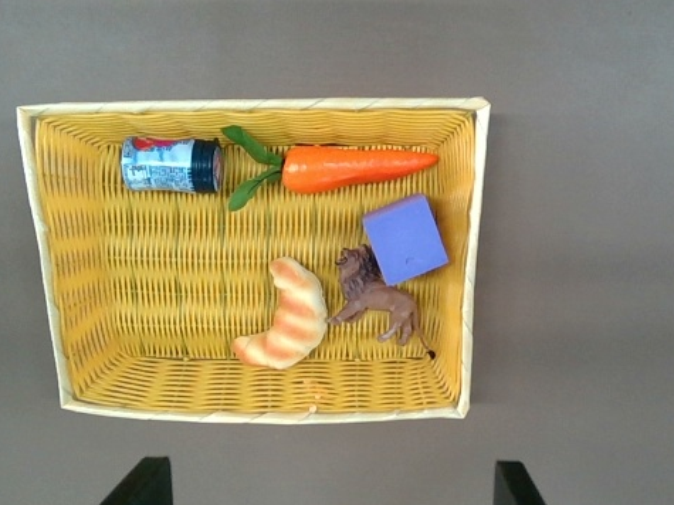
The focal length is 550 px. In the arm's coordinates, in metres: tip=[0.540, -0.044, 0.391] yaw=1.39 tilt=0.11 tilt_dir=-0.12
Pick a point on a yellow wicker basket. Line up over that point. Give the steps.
Yellow wicker basket: pixel (155, 277)
Spot straight below the gripper: (357, 252)
Gap right in the picture ≈ -0.201 m
Gap up in the picture ≈ -0.027 m
Picture right, in the arm's axes = (cos(yaw), sin(yaw)) = (cos(1.39), sin(1.39)) = (0.180, 0.984)
Picture up, in the arm's axes = (-sin(yaw), cos(yaw)) = (-0.984, 0.180)
Move = gap right · picture right + gap up · picture up = -0.201 · (0.180, 0.984) + (-0.027) · (-0.984, 0.180) = (-0.010, -0.203) m
New position = tip + move = (0.540, -0.044) + (-0.010, -0.203) = (0.530, -0.247) m
Distance to move = √((-0.010)² + (-0.203)²) = 0.203 m
Lined up already (within 0.02 m)? 0.203 ≥ 0.02, so no
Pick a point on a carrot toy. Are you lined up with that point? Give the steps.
Carrot toy: pixel (310, 168)
Spot straight below the gripper: (357, 252)
Gap right in the picture ≈ -0.041 m
Gap up in the picture ≈ 0.078 m
Picture right, in the arm's axes = (cos(yaw), sin(yaw)) = (cos(1.39), sin(1.39)) = (0.180, 0.984)
Picture up, in the arm's axes = (-sin(yaw), cos(yaw)) = (-0.984, 0.180)
Move = gap right · picture right + gap up · picture up = -0.041 · (0.180, 0.984) + 0.078 · (-0.984, 0.180) = (-0.084, -0.026) m
New position = tip + move = (0.540, -0.044) + (-0.084, -0.026) = (0.456, -0.070) m
Distance to move = √((-0.084)² + (-0.026)²) = 0.088 m
Lined up (within 0.02 m)? 0.088 ≥ 0.02, so no
